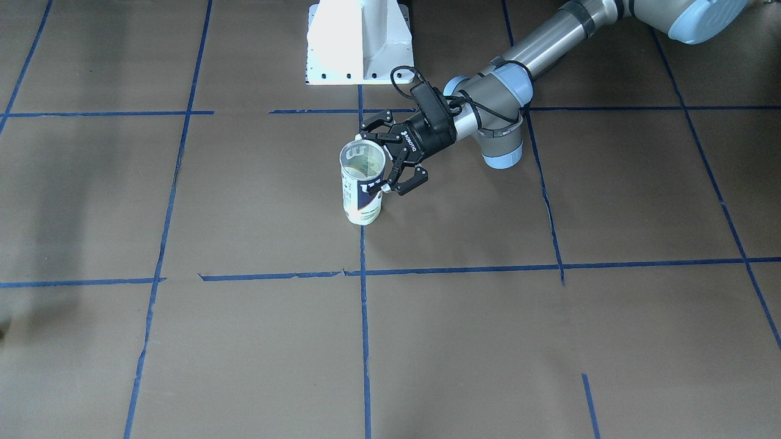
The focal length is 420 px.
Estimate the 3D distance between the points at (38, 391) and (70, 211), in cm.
34.5
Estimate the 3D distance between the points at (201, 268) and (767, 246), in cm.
117.0
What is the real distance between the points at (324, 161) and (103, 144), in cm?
48.5
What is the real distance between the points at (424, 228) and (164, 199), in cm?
54.8
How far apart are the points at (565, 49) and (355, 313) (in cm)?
65.7
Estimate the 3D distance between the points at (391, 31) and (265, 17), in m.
0.347
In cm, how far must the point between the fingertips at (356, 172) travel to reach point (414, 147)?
10.8
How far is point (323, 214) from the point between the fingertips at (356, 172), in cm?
19.4
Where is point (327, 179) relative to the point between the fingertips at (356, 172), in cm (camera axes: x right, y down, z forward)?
-7.9, -0.7, 19.4
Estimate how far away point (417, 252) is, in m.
0.855
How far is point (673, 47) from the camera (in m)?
1.128
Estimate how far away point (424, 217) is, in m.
0.886
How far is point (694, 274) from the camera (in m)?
0.863
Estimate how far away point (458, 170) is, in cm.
94.4
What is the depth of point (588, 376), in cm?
77.3
